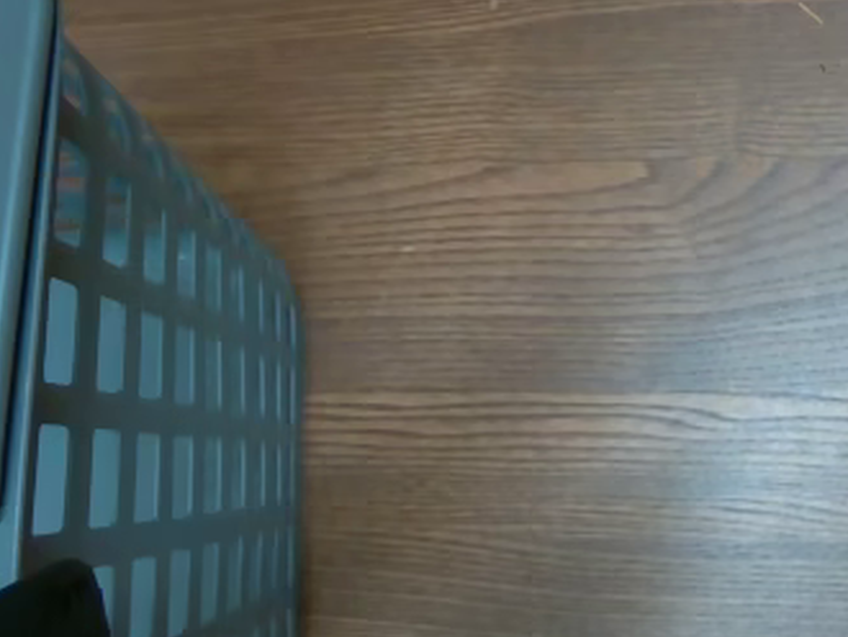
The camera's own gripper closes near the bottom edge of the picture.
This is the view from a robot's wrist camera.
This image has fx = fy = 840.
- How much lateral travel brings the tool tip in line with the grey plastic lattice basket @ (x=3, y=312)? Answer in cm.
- 10.1 cm to the left
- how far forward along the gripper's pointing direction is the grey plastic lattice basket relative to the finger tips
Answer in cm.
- 7.1 cm
